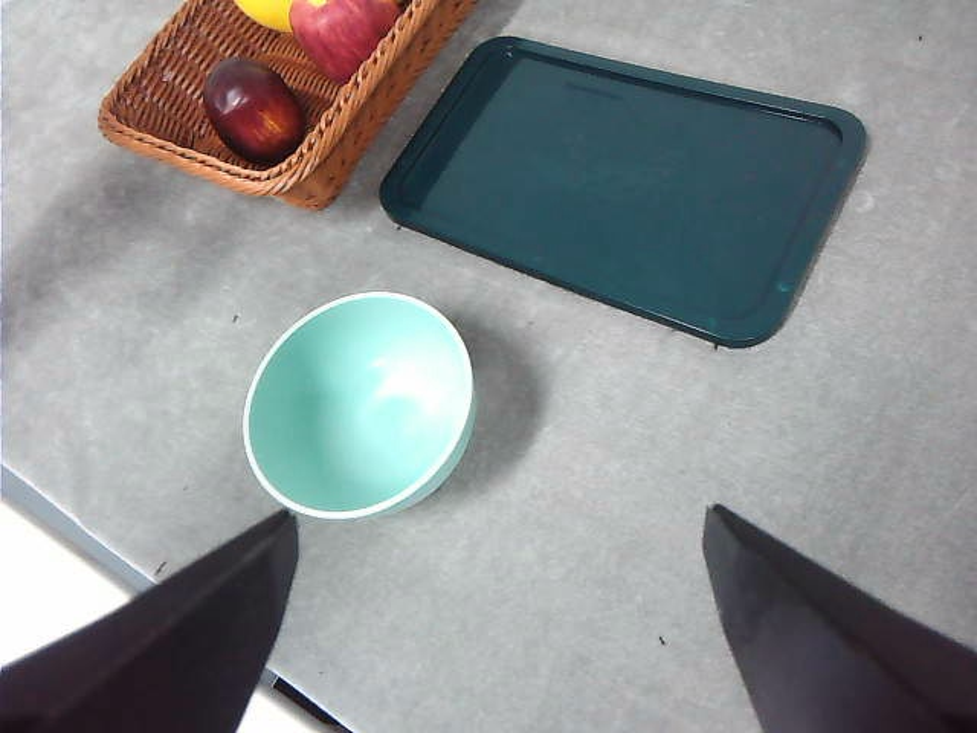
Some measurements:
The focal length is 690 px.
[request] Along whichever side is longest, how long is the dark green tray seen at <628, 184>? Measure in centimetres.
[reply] 27.1 cm
